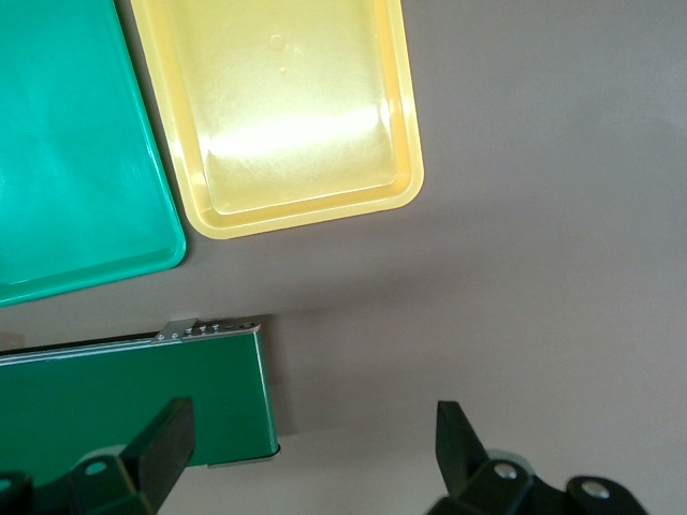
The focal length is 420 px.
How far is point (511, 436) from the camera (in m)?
0.565
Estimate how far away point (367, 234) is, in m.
0.494
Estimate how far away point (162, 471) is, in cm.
12.4
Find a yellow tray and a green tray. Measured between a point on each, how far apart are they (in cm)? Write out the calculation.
Yellow tray: at (284, 97), depth ≈ 45.8 cm
Green tray: at (89, 219), depth ≈ 47.1 cm
Difference in the image plane ≈ 26.2 cm
Depth difference = 47.1 − 45.8 = 1.3 cm
Straight-line distance = √(difference in the image plane² + depth difference²) = √(26.2² + 1.3²) = 26.2 cm
